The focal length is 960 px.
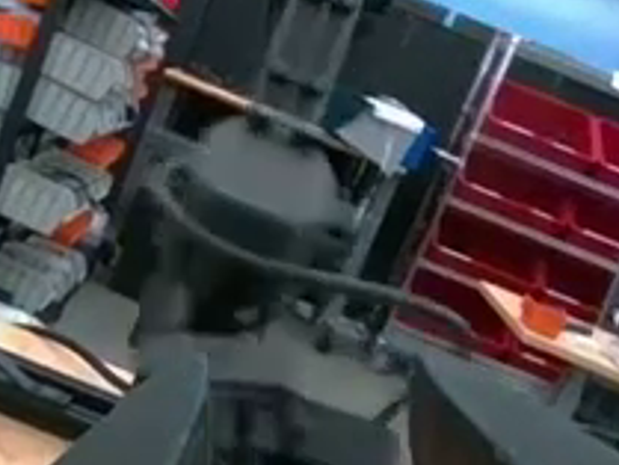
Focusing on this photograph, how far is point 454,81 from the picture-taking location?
153.56 inches

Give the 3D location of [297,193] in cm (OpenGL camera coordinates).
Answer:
(-0.6, 1.6, -38.7)

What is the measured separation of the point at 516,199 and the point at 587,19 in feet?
4.343

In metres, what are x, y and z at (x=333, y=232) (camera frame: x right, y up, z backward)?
(0.009, 0.000, -0.394)

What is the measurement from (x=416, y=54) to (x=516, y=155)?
0.563 m

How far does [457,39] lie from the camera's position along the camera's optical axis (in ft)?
12.804

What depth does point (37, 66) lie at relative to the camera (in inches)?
104.04

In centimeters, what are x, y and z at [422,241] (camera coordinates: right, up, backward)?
(44.1, -3.4, -392.2)

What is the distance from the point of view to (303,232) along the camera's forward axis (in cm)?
38.1

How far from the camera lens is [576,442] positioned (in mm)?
82

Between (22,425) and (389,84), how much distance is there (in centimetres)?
336.9

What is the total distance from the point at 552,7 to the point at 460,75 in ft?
3.691

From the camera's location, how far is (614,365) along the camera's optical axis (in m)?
2.448

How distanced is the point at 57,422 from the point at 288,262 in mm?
366

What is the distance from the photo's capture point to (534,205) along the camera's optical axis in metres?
3.933

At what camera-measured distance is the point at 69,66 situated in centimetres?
264.5

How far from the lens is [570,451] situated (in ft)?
0.262
